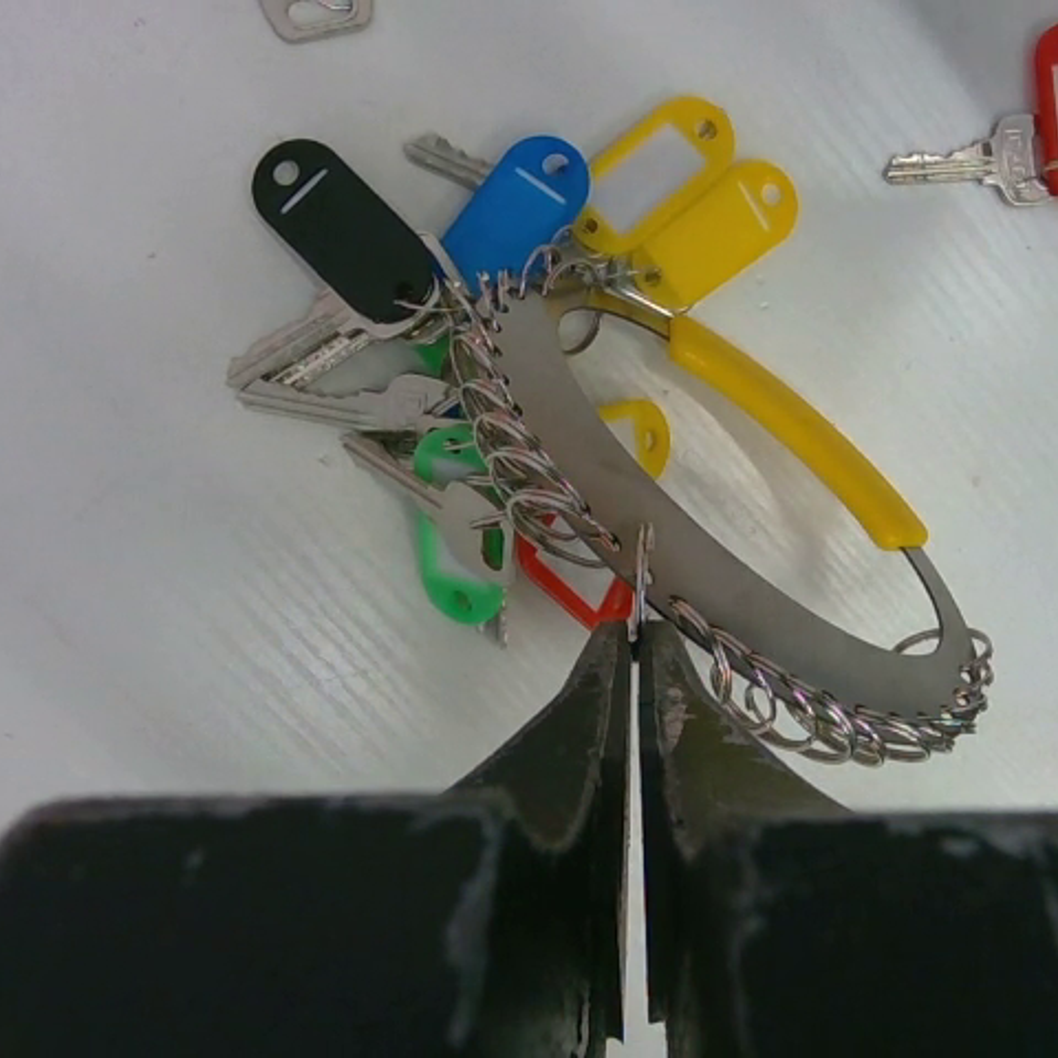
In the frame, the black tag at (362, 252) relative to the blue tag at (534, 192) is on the left.
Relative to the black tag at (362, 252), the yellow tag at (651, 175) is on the right in the image.
